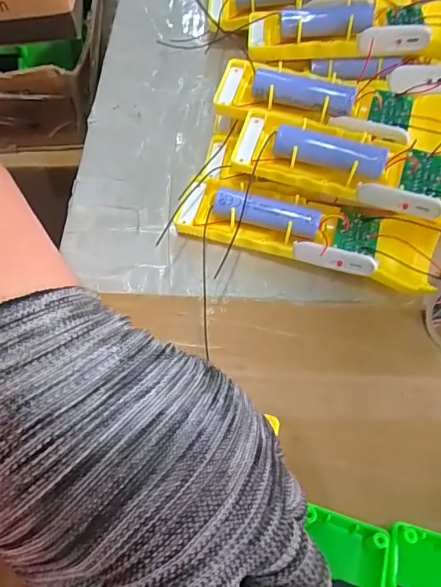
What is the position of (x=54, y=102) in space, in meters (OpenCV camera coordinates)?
(-0.144, -0.165, 0.403)

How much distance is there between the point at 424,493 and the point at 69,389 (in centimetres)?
19.0

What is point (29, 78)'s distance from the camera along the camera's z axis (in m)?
0.379

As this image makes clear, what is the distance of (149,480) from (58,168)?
39.0cm

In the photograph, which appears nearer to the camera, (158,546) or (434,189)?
(158,546)

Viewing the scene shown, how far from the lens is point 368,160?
0.877 ft

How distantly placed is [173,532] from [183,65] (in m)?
0.367

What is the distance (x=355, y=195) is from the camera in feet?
0.908

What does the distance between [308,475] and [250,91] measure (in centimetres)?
23.8

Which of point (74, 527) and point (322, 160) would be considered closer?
point (74, 527)

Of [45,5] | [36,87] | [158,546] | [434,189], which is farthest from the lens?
[36,87]

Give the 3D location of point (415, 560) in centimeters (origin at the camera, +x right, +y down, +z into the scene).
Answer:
(9.0, 12.4, 21.3)

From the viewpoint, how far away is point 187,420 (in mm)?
134

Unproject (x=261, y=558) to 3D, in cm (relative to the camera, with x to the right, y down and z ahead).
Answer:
(1.2, 7.6, 13.1)

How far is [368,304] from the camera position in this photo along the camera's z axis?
28.6cm

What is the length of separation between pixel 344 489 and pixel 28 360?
17.0 centimetres

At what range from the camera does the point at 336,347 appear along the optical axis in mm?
269

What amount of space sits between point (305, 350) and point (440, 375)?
78 mm

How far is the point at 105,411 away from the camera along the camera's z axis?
5.13 inches

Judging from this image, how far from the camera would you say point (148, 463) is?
0.122 m

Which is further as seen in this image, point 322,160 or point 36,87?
point 36,87

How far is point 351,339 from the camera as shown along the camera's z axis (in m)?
0.272

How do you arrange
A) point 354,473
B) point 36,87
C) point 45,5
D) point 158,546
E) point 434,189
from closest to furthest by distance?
1. point 158,546
2. point 354,473
3. point 434,189
4. point 45,5
5. point 36,87
